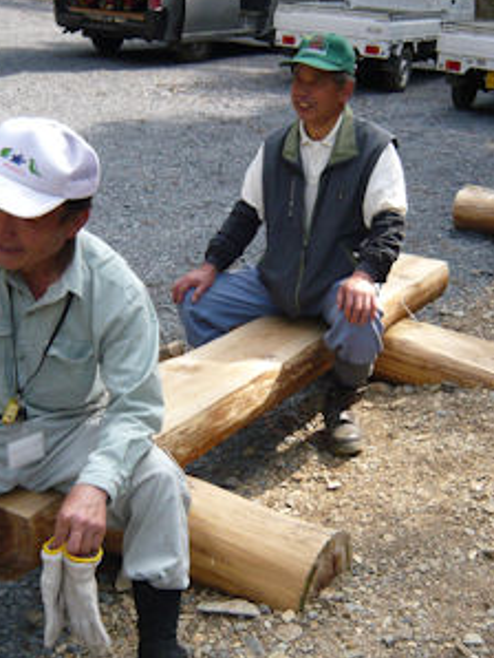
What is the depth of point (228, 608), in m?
2.928
